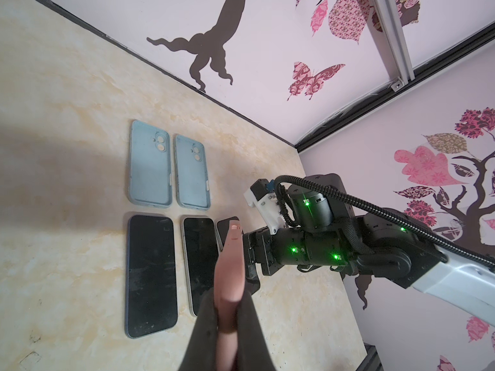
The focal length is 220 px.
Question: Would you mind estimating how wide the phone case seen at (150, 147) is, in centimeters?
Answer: 7.3 cm

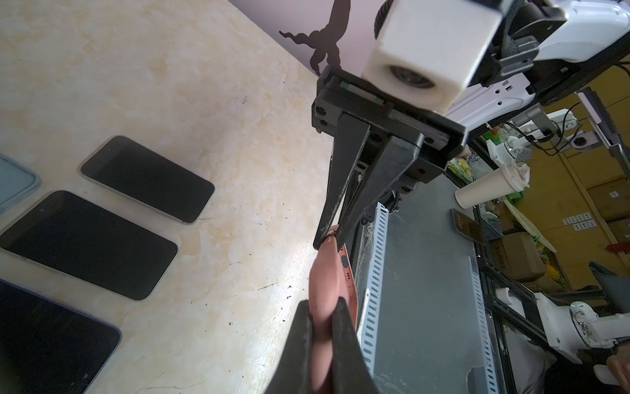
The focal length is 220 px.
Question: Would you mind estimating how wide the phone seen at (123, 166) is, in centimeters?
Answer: 6.8 cm

